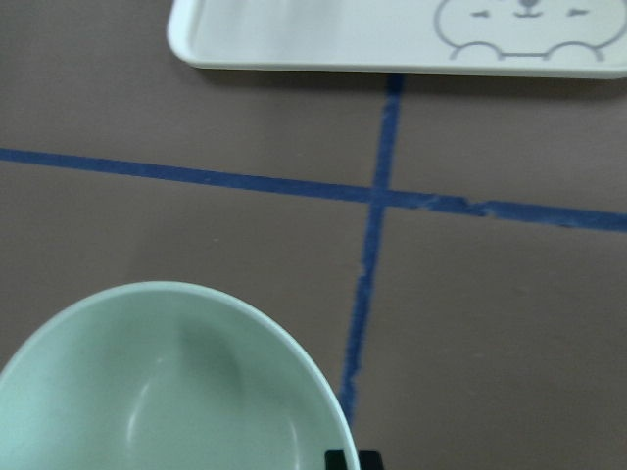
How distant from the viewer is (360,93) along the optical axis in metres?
0.281

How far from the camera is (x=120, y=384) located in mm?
196

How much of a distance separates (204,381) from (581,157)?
0.717 ft

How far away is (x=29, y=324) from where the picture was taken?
0.315 m

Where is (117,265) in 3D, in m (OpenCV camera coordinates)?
(-0.133, 0.022, 0.305)

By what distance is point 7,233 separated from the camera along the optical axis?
1.115ft

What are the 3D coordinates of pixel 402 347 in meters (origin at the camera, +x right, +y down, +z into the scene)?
(0.047, 0.061, 0.241)

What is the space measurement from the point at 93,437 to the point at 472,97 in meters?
0.256

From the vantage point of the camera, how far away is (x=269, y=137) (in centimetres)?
29.3

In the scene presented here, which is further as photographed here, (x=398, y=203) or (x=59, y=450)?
(x=398, y=203)

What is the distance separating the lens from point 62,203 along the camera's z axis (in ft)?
1.087

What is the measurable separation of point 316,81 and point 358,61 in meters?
0.029

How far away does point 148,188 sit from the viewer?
31.2 cm

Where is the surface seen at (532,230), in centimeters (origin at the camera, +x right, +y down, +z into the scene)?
(11.3, -0.2, 23.5)

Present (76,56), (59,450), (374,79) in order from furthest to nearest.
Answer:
(76,56), (374,79), (59,450)

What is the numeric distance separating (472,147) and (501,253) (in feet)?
0.202

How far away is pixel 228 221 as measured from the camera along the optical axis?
0.288 metres

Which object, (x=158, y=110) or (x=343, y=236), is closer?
(x=343, y=236)

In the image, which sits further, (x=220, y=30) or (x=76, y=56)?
(x=76, y=56)

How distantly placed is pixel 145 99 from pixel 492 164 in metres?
0.243

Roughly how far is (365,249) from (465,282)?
57 mm

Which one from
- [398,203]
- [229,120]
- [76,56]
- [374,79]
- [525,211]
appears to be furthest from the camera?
[76,56]

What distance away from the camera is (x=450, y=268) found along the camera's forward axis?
0.797 feet
